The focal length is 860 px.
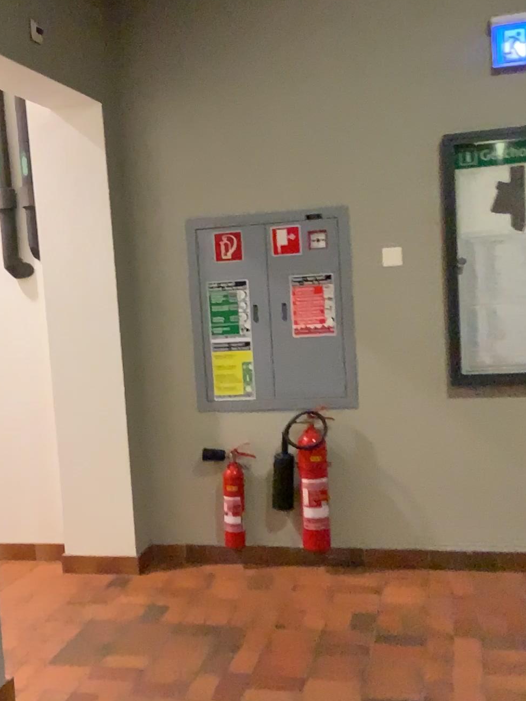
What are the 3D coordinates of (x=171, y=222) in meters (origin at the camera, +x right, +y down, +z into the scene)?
(-0.45, -0.63, 4.25)

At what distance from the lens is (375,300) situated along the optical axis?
13.3 ft

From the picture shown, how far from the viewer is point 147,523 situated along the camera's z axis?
14.4ft

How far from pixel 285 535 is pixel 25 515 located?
4.70 feet

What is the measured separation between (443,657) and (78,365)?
2164mm

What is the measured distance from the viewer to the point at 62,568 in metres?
4.33

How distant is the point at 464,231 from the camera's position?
12.9ft

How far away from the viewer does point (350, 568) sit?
410 centimetres

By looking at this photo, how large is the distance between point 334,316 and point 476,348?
66 centimetres

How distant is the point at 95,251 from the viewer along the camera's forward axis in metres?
4.15

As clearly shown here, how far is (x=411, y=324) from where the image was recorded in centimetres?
404

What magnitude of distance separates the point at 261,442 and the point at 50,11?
7.10 feet

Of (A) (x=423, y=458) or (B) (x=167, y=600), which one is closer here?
(B) (x=167, y=600)

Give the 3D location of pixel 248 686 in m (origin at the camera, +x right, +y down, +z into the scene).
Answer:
(-0.05, 1.18, 3.01)

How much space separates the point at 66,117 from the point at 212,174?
74 cm

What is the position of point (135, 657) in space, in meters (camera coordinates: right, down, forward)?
(-0.49, 1.17, 3.26)

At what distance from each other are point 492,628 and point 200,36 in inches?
116

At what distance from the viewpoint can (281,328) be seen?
4.18 meters

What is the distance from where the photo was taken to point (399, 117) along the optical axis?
13.0 ft

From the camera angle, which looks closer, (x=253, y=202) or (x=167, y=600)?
(x=167, y=600)
